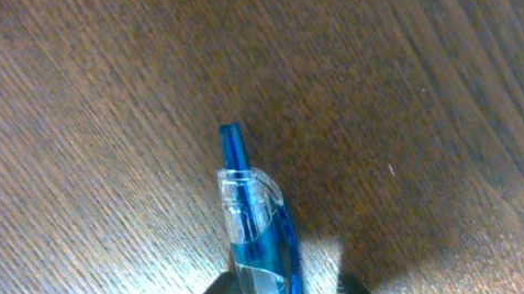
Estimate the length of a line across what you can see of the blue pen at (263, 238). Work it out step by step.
Real span ≈ 1.7 cm
Endpoints: (232, 246), (295, 231)
Span in pixels = √((295 - 232)² + (246 - 231)²) = 65 px
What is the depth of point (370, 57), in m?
0.086
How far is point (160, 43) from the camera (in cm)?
8.7
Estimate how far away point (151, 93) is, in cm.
8.9
